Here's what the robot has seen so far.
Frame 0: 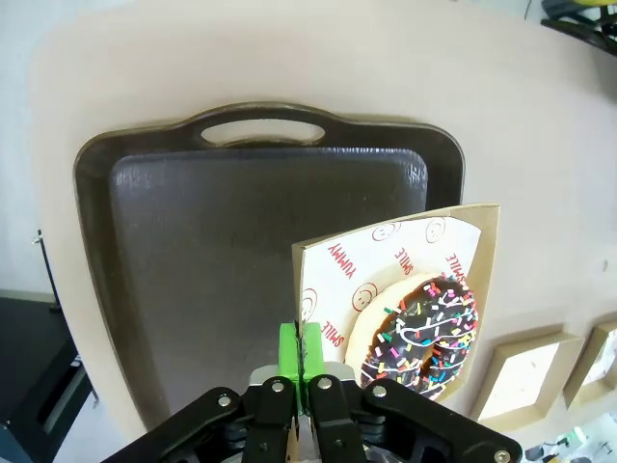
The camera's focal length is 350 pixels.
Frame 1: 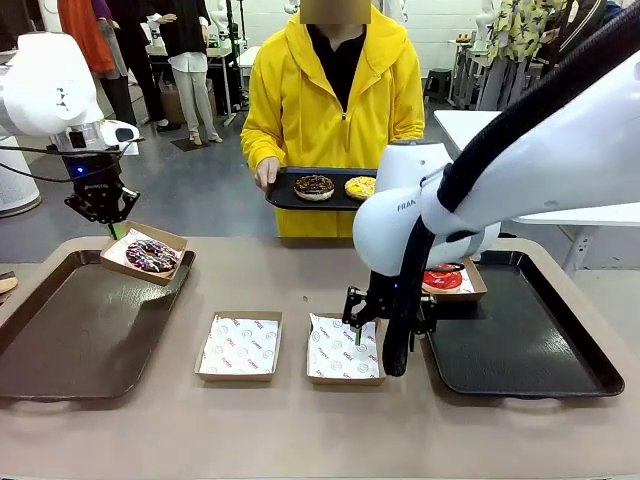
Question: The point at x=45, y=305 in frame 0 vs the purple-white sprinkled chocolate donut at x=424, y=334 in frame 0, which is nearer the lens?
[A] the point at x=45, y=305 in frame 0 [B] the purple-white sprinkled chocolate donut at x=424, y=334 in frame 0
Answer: B

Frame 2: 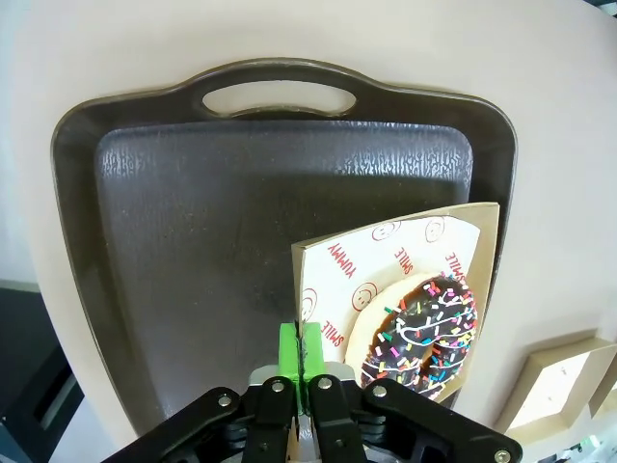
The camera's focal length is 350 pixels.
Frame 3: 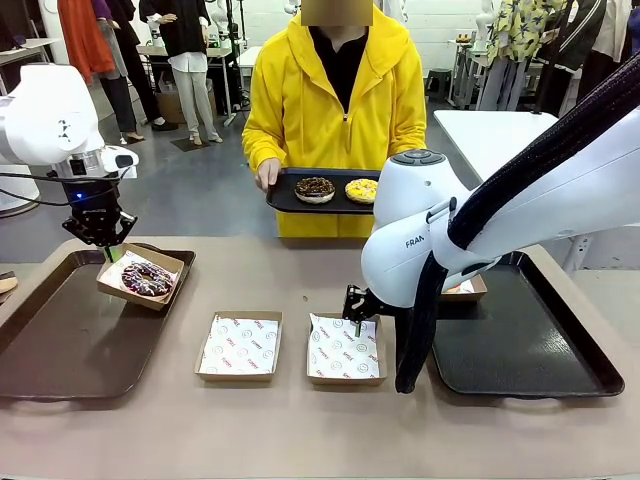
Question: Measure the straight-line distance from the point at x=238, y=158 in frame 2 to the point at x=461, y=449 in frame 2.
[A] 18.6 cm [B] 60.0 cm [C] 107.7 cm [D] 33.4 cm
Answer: A

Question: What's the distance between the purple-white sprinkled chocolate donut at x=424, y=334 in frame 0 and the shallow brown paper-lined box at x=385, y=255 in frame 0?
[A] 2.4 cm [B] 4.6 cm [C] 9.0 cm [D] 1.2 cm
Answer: B

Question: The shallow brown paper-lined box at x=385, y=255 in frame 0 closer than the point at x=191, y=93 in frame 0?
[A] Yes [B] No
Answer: A

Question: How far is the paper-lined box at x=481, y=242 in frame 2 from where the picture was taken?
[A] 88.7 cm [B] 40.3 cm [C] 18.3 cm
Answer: C

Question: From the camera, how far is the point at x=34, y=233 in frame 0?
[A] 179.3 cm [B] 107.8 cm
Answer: B

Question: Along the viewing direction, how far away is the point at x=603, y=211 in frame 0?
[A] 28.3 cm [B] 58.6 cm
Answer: A

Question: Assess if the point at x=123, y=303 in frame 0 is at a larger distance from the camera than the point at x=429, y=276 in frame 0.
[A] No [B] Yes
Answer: B

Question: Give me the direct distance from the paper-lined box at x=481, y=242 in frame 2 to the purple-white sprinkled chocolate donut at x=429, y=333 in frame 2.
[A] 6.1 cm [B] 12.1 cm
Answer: A

